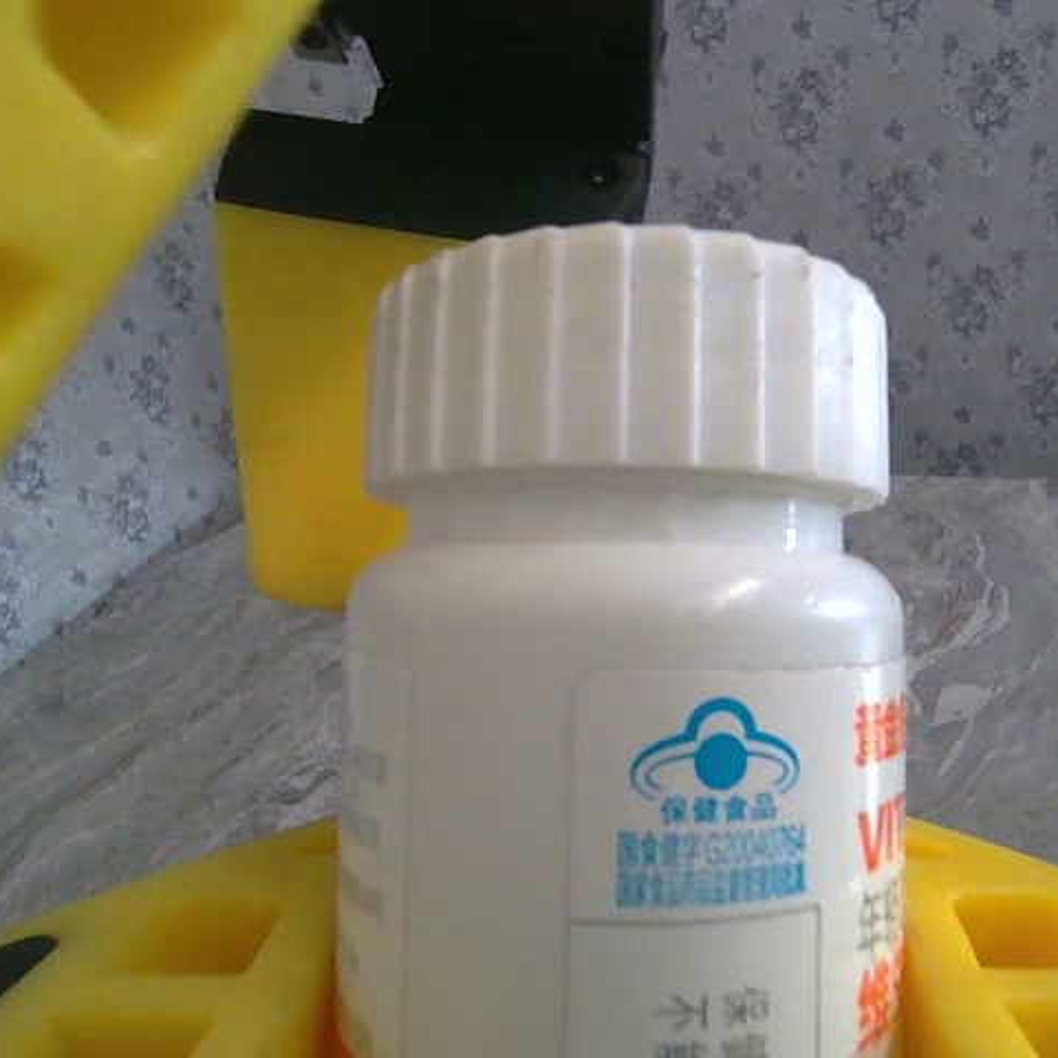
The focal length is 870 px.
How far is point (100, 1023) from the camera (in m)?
0.06
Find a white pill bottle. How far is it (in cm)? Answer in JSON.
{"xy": [620, 821], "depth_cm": 4.9}
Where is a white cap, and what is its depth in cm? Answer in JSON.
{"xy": [600, 347], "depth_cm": 5.2}
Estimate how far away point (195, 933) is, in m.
0.07
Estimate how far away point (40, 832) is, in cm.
38.2
